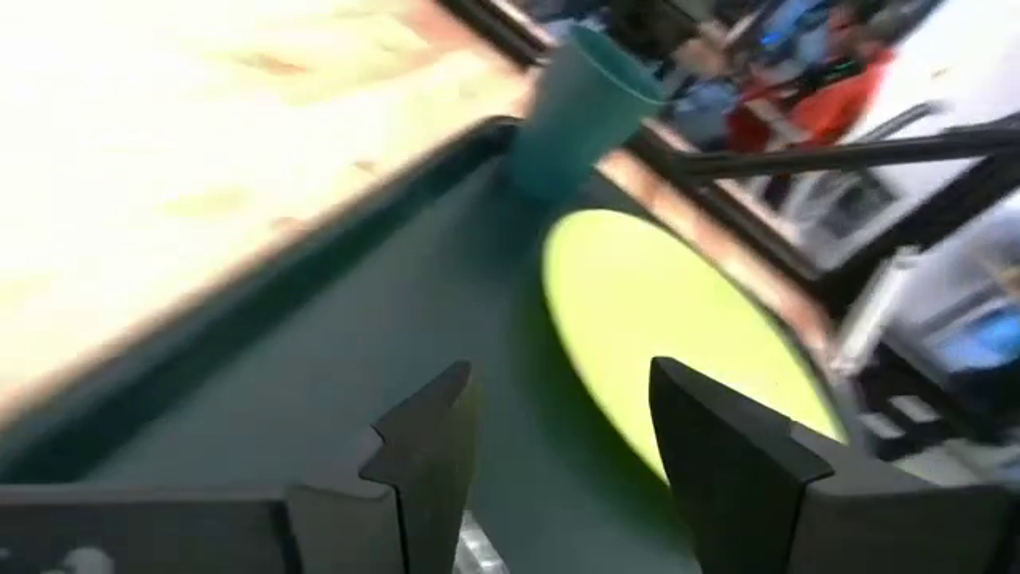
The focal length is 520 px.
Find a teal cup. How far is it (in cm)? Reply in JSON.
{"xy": [582, 96], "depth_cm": 33.0}
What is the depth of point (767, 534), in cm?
6.5
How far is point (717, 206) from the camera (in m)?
0.576
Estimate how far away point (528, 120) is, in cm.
36.5
